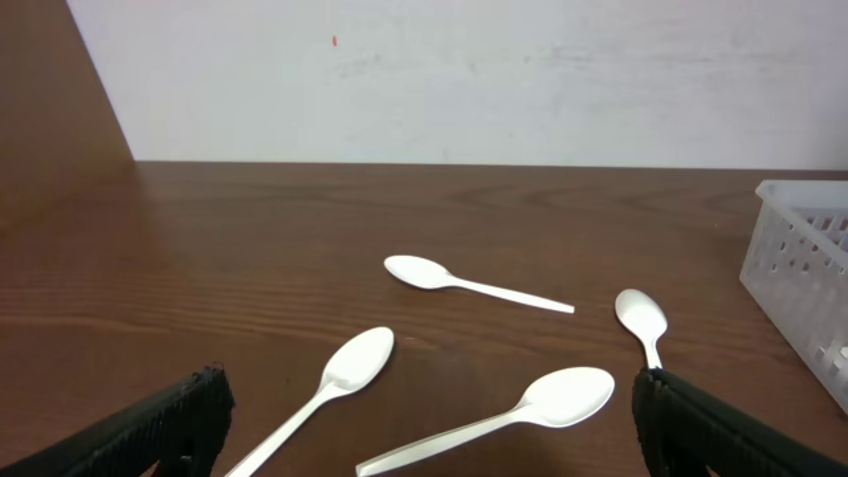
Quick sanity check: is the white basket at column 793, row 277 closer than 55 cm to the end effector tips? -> Yes.
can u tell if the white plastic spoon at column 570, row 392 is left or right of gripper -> Right.
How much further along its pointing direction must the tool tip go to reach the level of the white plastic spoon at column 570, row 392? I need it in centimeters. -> ~13.3 cm.
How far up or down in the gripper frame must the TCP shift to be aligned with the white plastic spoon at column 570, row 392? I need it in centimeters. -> Down by 13.7 cm.
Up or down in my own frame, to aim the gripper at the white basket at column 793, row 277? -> Down.
